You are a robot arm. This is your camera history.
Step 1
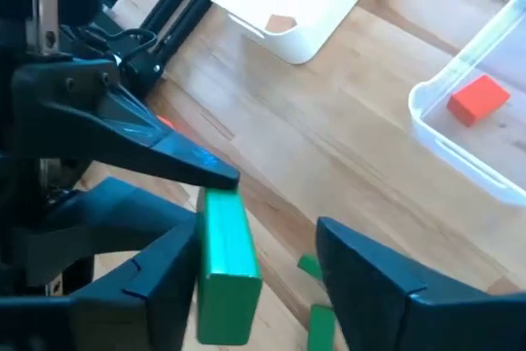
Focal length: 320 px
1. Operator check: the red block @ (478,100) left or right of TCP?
I'd say right.
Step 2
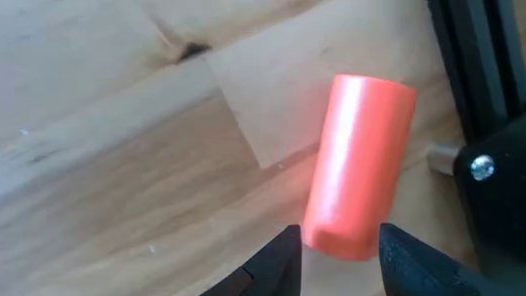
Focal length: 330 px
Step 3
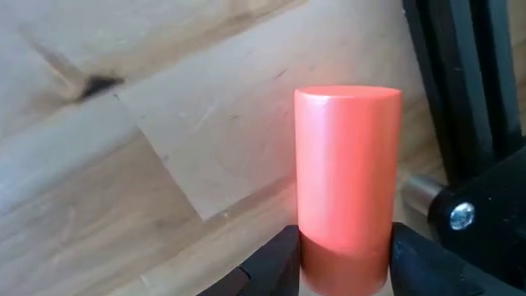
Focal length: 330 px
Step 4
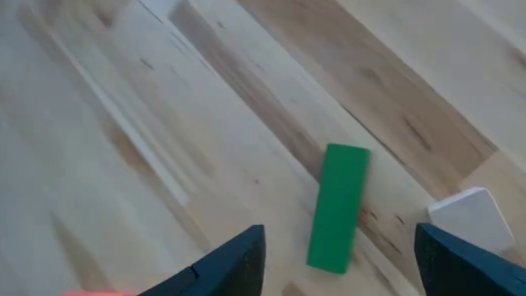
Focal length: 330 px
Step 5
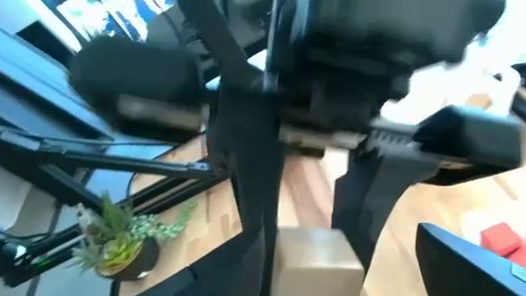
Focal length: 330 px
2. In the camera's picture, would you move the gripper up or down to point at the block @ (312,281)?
It's down.
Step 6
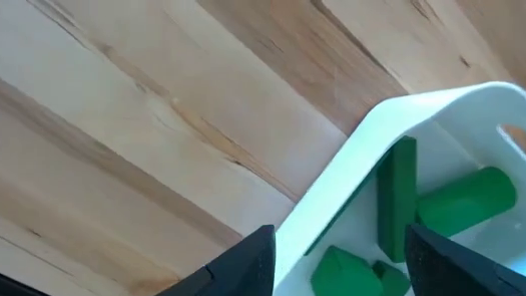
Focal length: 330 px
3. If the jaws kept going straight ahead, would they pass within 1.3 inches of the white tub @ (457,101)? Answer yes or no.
No
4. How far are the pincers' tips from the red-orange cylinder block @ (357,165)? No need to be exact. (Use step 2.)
1 inch, roughly.
